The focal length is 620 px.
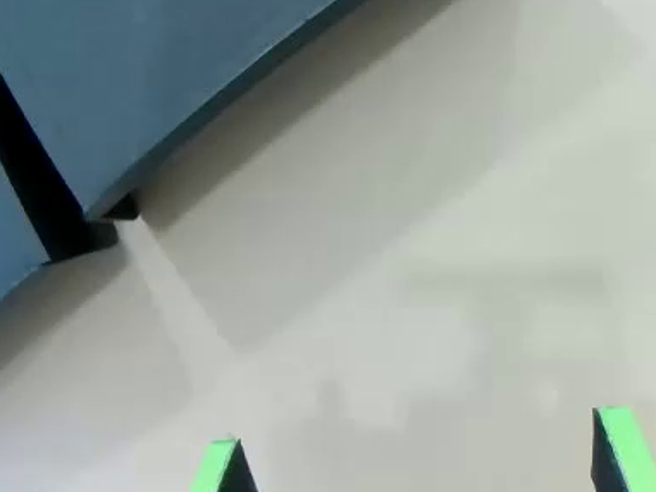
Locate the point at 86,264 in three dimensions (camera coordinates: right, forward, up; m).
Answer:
(-0.119, 0.293, -0.008)

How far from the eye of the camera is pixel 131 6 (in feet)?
0.70

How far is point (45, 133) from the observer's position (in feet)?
0.73

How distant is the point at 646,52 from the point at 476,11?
2.99 inches

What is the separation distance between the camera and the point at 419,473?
9.36 inches

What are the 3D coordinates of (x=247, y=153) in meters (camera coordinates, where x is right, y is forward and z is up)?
(-0.036, 0.276, 0.041)

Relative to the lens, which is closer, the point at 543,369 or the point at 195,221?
the point at 543,369

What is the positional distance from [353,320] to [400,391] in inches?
1.35

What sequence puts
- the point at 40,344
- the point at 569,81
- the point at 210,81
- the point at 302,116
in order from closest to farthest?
the point at 210,81
the point at 569,81
the point at 302,116
the point at 40,344

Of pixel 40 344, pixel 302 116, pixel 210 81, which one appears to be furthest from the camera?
pixel 40 344

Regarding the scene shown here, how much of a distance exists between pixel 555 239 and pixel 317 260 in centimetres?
9.7

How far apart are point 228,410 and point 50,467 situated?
0.11 m

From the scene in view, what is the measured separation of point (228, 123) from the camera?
0.918ft

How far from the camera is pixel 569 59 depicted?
24.1cm

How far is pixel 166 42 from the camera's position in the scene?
21.3 centimetres

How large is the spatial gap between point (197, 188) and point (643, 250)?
0.19 m

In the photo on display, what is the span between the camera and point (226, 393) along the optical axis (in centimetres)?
26.5

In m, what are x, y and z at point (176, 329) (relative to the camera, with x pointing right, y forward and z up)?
(-0.069, 0.275, -0.037)

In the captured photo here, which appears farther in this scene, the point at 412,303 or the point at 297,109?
the point at 297,109

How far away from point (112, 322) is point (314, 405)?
106mm

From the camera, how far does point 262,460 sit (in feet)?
0.84

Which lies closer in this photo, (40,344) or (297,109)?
(297,109)

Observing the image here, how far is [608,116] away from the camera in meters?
0.23
